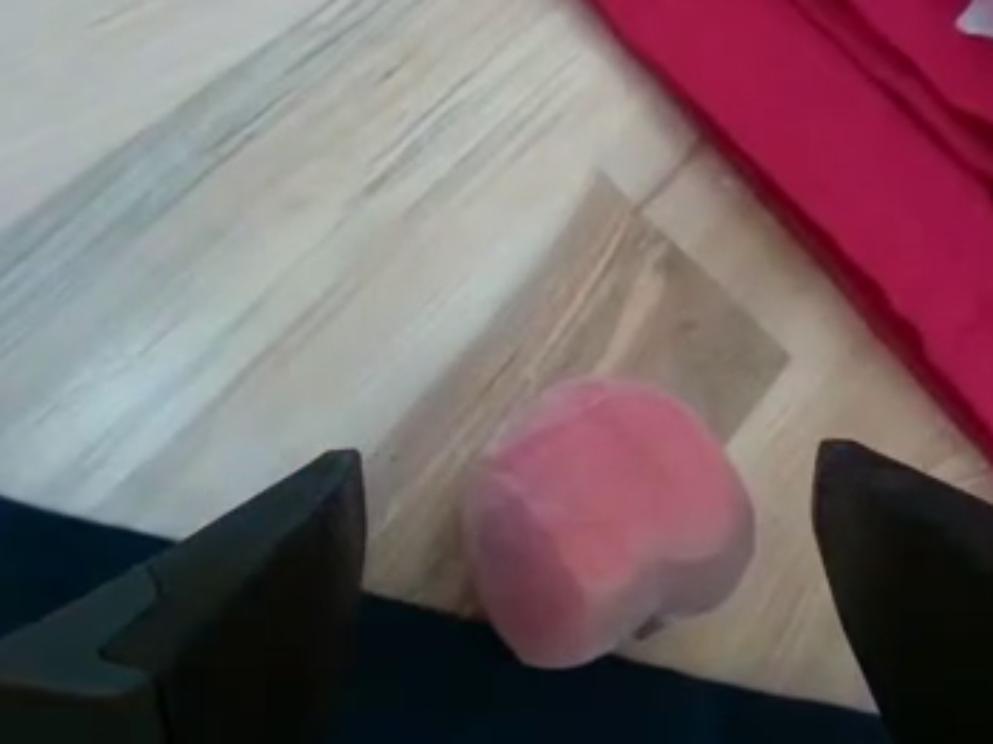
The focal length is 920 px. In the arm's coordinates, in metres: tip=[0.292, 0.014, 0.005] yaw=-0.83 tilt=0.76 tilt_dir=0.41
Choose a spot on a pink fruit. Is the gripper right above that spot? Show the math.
Pink fruit: pixel (609, 519)
Where the gripper would land: (585, 485)
Error right in the image: about 0.001 m
Error up in the image: about -0.005 m
Image right, in the arm's axes = (cos(yaw), sin(yaw)) = (cos(-0.83), sin(-0.83)) = (0.675, -0.738)
Image up, in the arm's axes = (-sin(yaw), cos(yaw)) = (0.738, 0.675)
Move = error right * image right + error up * image up = 0.001 * (0.675, -0.738) + (-0.005) * (0.738, 0.675) = (-0.003, -0.004) m
New position = tip + move = (0.292, 0.014) + (-0.003, -0.004) = (0.289, 0.010) m
Distance to move = sqrt((-0.003)^2 + (-0.004)^2) = 0.005 m
Lined up (within 0.02 m)? 0.005 < 0.02, so yes
